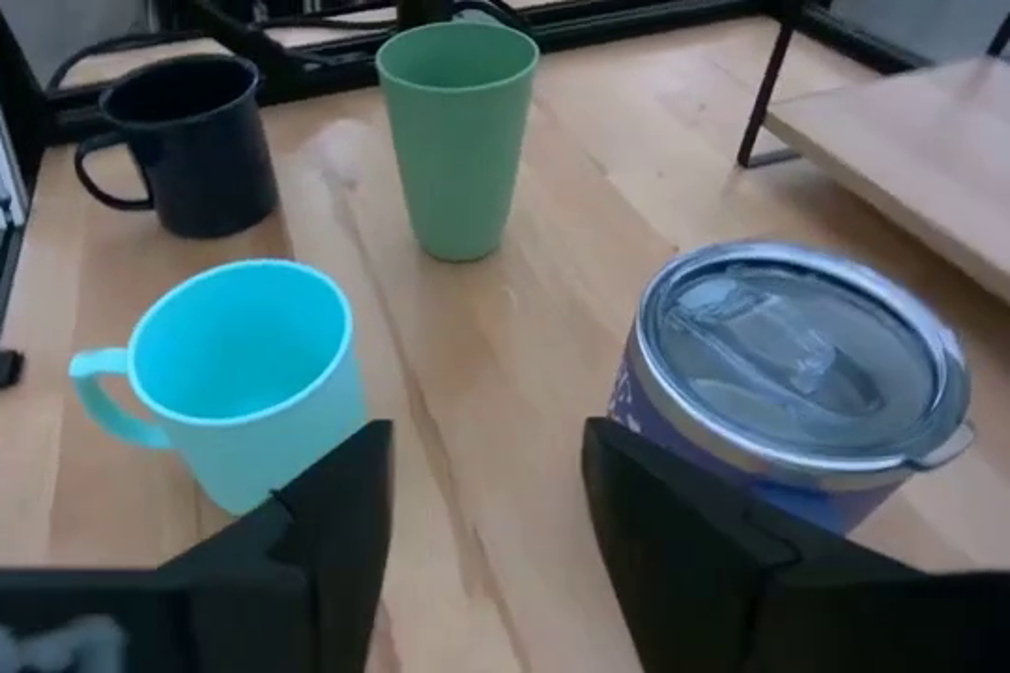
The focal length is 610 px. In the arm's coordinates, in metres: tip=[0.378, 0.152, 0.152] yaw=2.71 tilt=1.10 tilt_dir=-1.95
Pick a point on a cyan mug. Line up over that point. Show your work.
Cyan mug: at (244, 374)
Spot straight below the gripper: below the image
Offset right in the image ≈ -0.112 m
Offset up in the image ≈ 0.120 m
Image right, in the arm's axes = (cos(yaw), sin(yaw)) = (cos(2.71), sin(2.71)) = (-0.908, 0.418)
Image up, in the arm's axes = (-sin(yaw), cos(yaw)) = (-0.418, -0.908)
Move = offset right * image right + offset up * image up = -0.112 * (-0.908, 0.418) + 0.120 * (-0.418, -0.908) = (0.052, -0.156) m
New position = tip + move = (0.378, 0.152) + (0.052, -0.156) = (0.430, -0.004) m
Length of the move = sqrt(0.052^2 + (-0.156)^2) = 0.164 m
Lined up before moving (within 0.02 m)? 0.164 >= 0.02, so no
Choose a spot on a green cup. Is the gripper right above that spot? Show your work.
Green cup: at (457, 129)
Spot straight below the gripper: below the image
Offset right in the image ≈ -0.003 m
Offset up in the image ≈ 0.224 m
Image right, in the arm's axes = (cos(yaw), sin(yaw)) = (cos(2.71), sin(2.71)) = (-0.908, 0.418)
Image up, in the arm's axes = (-sin(yaw), cos(yaw)) = (-0.418, -0.908)
Move = offset right * image right + offset up * image up = -0.003 * (-0.908, 0.418) + 0.224 * (-0.418, -0.908) = (-0.091, -0.205) m
New position = tip + move = (0.378, 0.152) + (-0.091, -0.205) = (0.287, -0.053) m
Length of the move = sqrt((-0.091)^2 + (-0.205)^2) = 0.224 m
Lined up (within 0.02 m)? 0.224 >= 0.02, so no
